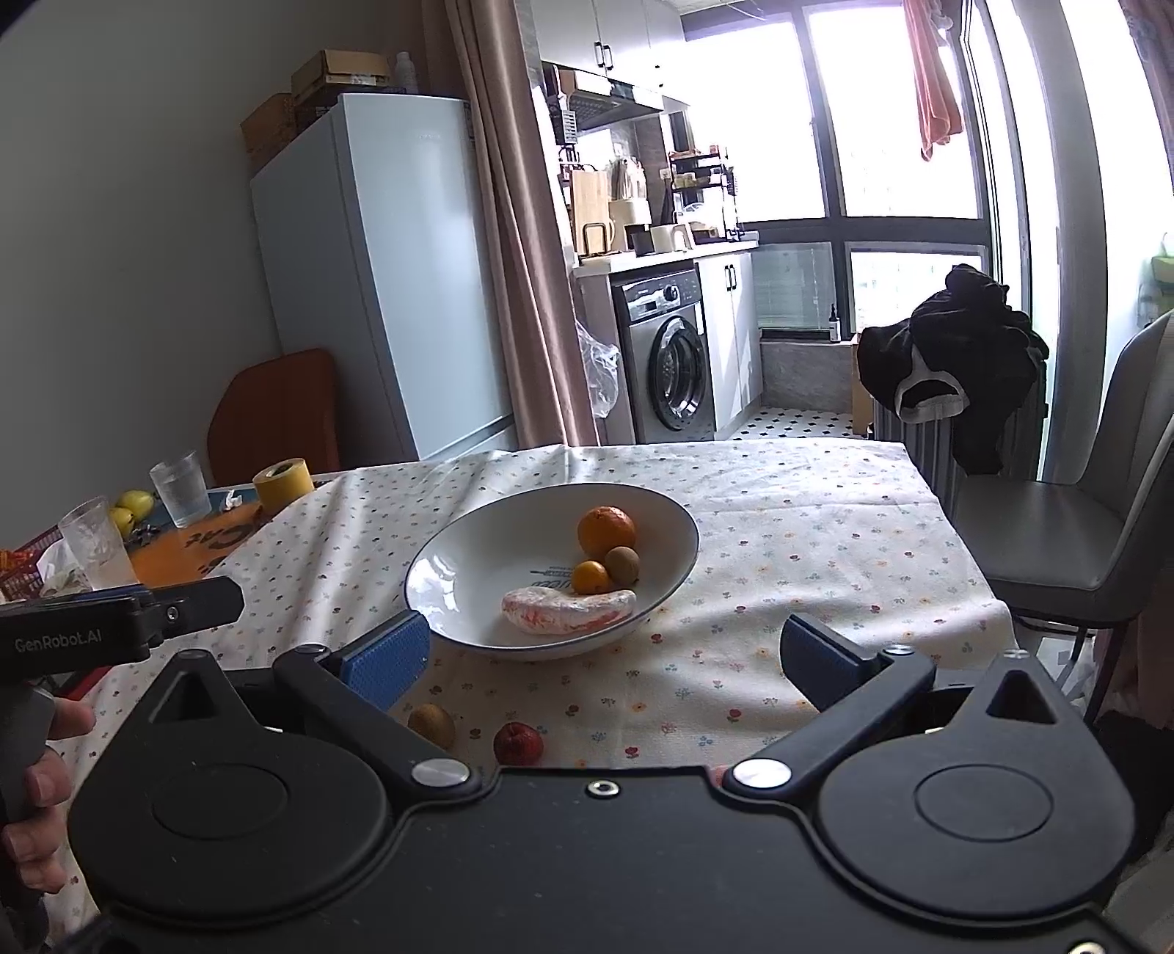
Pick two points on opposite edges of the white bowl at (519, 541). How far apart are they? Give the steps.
Physical size ≈ 20.0 cm
Edge pixels: (409, 605), (698, 539)
Size in pixels = √((698 − 409)² + (605 − 539)²) = 296 px
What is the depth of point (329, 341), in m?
1.194
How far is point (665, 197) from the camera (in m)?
2.714
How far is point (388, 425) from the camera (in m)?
1.188
